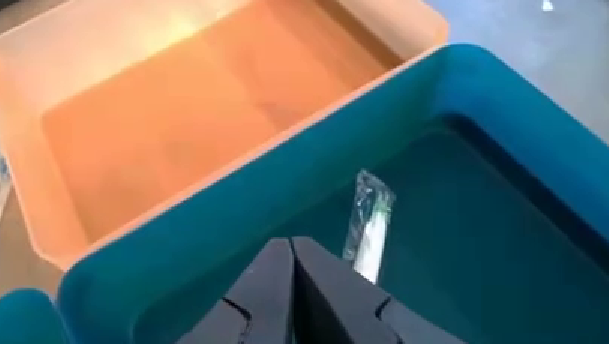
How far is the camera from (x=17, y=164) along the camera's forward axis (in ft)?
0.841

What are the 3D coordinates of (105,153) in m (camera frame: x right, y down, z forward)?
(-0.138, -0.013, 0.324)

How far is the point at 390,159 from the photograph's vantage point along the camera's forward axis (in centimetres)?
30.3

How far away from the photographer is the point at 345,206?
292 millimetres

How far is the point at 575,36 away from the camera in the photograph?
4.655 ft

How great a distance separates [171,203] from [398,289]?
126 mm

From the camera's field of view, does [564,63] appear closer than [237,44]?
No

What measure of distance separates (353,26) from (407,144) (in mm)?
104

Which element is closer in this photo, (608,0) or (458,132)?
(458,132)

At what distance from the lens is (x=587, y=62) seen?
137.1 centimetres

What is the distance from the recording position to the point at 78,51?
1.101 ft

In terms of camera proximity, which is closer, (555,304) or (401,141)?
(555,304)

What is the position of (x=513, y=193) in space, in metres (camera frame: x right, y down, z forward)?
(0.115, 0.012, 0.284)

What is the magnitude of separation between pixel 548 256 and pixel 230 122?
20.3cm

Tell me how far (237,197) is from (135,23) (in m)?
0.183

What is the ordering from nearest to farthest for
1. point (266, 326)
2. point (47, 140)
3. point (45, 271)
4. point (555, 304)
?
point (266, 326) < point (555, 304) < point (45, 271) < point (47, 140)

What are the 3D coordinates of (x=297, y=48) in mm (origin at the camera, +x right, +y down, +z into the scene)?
(-6, -90, 358)

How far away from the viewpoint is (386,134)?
0.290 m

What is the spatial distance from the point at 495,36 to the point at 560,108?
51.61 inches

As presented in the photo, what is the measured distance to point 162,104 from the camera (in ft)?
1.127

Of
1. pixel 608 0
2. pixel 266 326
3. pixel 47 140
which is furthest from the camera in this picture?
pixel 608 0

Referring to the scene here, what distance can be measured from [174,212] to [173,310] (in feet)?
0.227

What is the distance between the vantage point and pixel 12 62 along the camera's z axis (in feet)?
1.019
